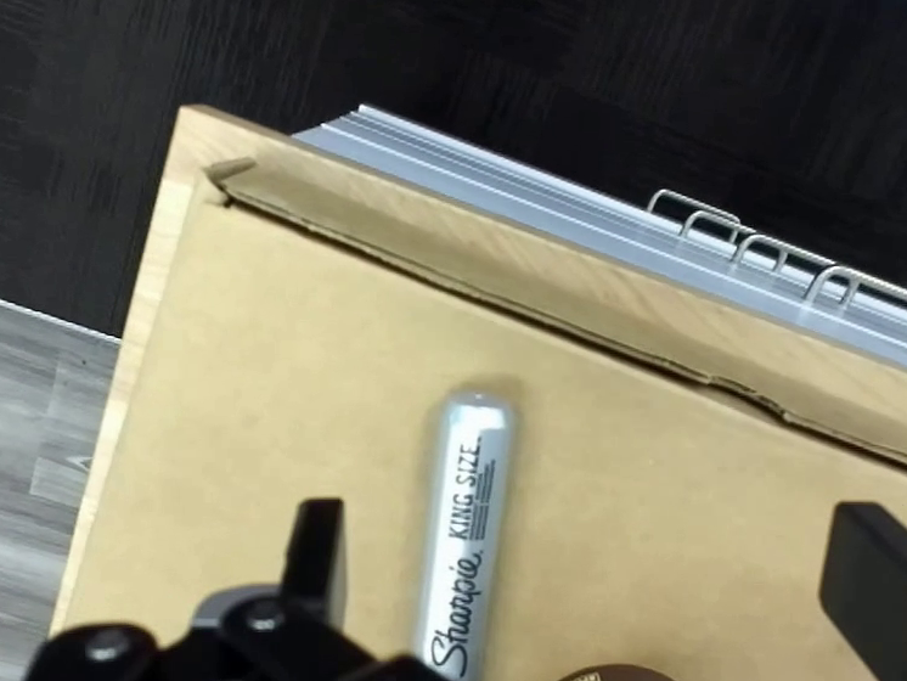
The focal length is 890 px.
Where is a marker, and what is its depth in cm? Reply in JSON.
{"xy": [463, 549], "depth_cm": 24.5}
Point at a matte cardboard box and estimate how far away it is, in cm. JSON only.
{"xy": [271, 389], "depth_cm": 24.6}
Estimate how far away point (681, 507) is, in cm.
26.2
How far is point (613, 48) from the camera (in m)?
1.12
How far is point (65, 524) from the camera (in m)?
1.33
